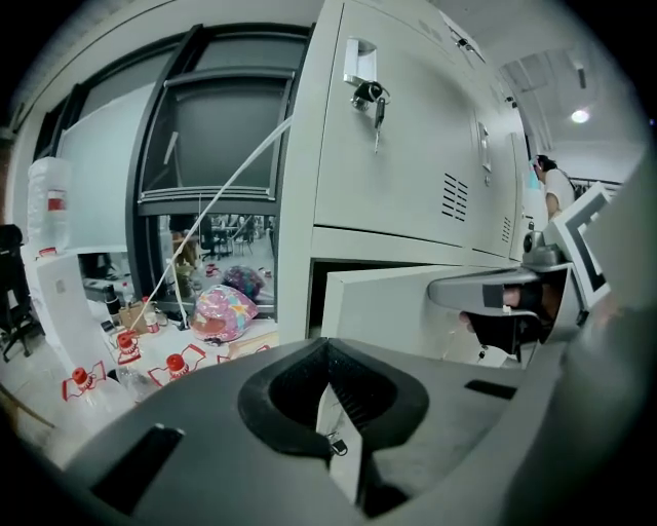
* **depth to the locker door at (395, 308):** 12.8 cm
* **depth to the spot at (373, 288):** 11.6 cm
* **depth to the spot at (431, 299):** 14.4 cm
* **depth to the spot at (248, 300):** 74.7 cm
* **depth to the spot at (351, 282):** 10.9 cm
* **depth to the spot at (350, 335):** 11.7 cm
